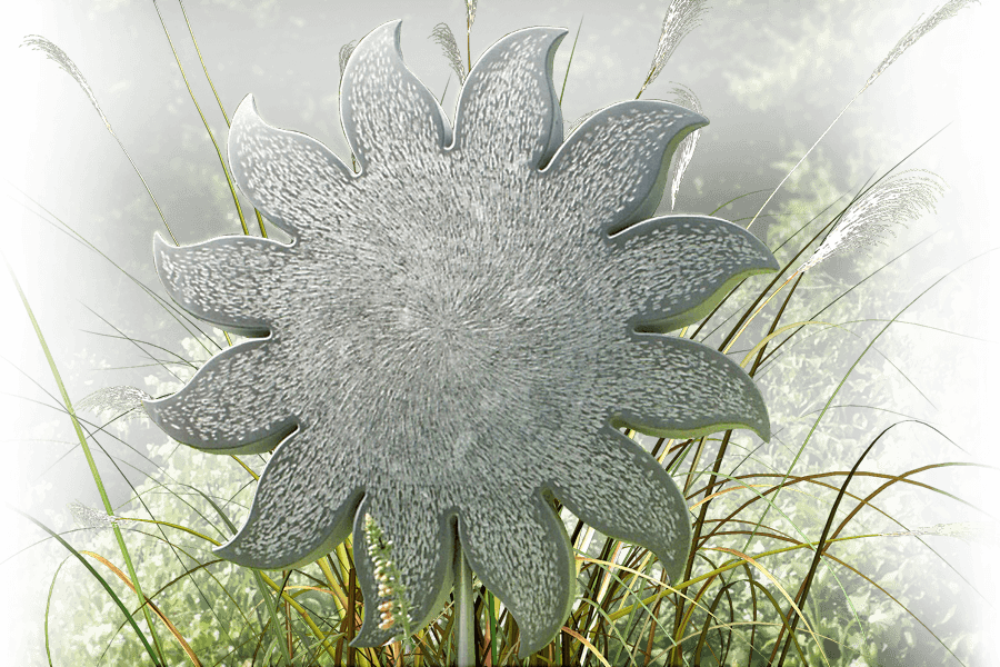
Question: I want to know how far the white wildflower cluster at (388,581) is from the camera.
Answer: It's about 1.25 m away.

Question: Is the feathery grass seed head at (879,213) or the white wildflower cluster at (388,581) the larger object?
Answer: The feathery grass seed head wins.

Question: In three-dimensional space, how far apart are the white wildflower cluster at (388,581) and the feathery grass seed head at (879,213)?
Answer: 0.72 m

